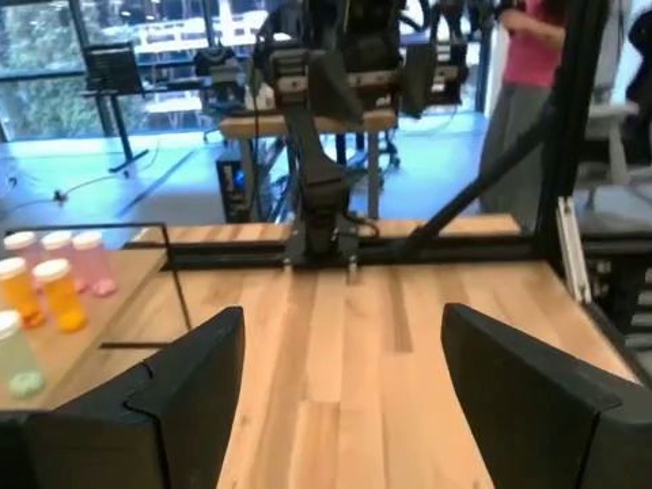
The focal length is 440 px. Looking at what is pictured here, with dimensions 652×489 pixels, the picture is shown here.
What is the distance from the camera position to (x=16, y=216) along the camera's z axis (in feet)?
10.515

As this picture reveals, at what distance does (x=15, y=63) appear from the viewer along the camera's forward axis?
4090mm

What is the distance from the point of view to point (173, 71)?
3957 millimetres

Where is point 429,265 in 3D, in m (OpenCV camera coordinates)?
(0.172, 0.035, 0.742)

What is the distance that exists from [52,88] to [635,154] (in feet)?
15.762

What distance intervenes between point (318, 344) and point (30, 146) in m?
5.097

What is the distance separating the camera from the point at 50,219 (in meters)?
3.112

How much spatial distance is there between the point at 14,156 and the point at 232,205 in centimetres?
327.0

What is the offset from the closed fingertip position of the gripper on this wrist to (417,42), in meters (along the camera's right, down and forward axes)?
(0.082, -0.210, 0.310)

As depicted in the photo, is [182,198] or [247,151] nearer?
[247,151]

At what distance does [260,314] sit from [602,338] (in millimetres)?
445

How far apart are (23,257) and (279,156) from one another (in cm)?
274.6

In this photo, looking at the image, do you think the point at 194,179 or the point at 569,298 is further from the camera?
the point at 194,179

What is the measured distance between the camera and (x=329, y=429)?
1.473 feet

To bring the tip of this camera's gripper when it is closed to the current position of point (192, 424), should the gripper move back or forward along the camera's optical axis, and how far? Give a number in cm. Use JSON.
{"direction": "back", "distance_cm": 4.0}

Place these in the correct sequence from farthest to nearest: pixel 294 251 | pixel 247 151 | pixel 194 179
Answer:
1. pixel 194 179
2. pixel 247 151
3. pixel 294 251

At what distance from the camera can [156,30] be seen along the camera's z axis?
384.5 cm

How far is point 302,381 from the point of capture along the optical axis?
515 millimetres

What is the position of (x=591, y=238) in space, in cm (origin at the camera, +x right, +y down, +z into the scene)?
(44.0, -1.0, 75.1)

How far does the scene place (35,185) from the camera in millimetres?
3828

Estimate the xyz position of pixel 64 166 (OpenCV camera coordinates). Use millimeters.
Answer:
(-2650, -792, 4299)

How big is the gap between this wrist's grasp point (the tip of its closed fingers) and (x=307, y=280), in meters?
0.609

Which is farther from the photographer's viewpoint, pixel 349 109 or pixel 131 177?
pixel 131 177

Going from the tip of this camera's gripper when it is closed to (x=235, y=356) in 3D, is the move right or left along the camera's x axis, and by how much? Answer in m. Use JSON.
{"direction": "left", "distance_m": 0.023}

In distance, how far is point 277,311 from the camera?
0.645m

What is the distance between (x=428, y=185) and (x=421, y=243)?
2.661m

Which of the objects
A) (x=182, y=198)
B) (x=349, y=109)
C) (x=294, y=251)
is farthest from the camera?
(x=182, y=198)
